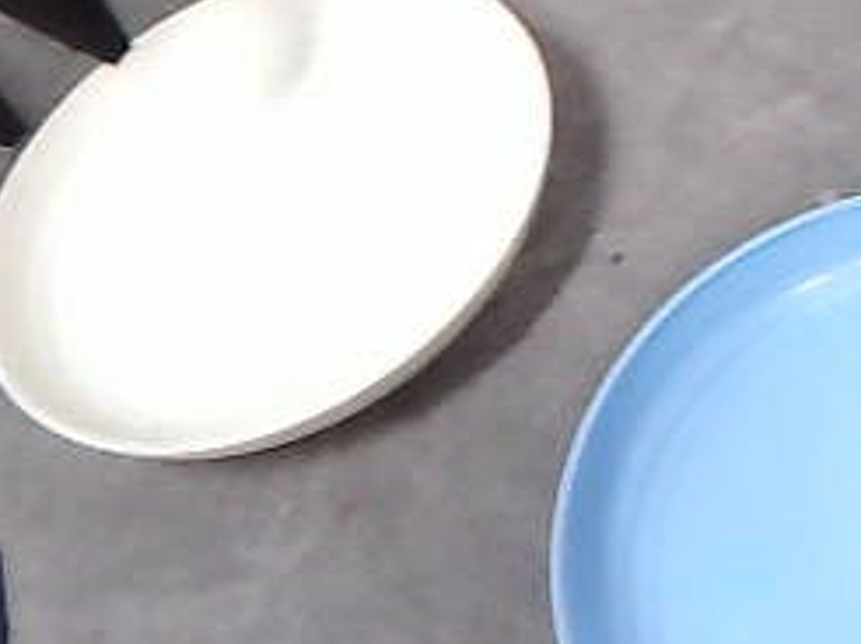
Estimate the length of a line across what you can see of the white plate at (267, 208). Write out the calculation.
Real size: about 19.8 cm
Opposite edges: (6, 385), (530, 36)
Size in pixels = sqrt((530 - 6)^2 + (385 - 36)^2) = 630 px
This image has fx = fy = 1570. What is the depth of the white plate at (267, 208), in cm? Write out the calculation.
Distance from the camera = focal length * real size / size in pixels = 1570 * 19.8 / 630 = 49.3 cm
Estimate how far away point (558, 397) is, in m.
0.46
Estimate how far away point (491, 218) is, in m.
0.49
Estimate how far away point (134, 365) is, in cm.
50.6
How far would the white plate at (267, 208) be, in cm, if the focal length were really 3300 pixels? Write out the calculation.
Distance from the camera = focal length * real size / size in pixels = 3300 * 19.8 / 630 = 103.7 cm
